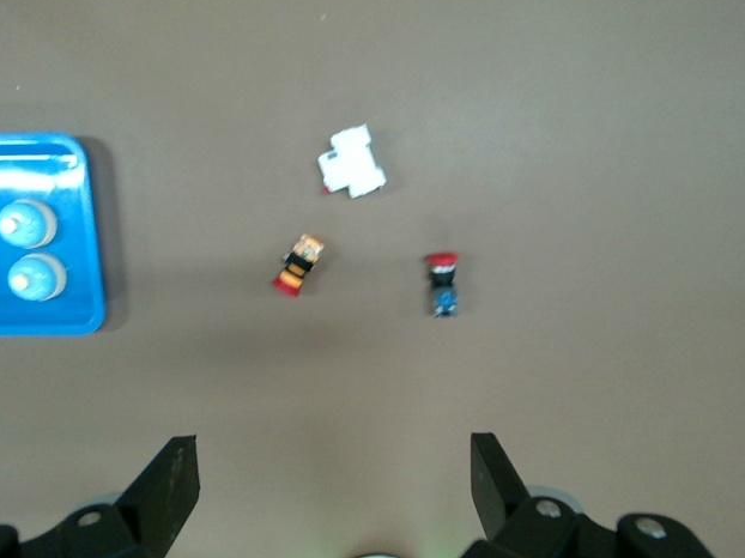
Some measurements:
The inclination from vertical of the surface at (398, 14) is 90°.
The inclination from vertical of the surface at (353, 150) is 90°.
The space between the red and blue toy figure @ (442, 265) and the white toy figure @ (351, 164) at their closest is 4.1 inches.
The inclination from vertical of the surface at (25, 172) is 90°.
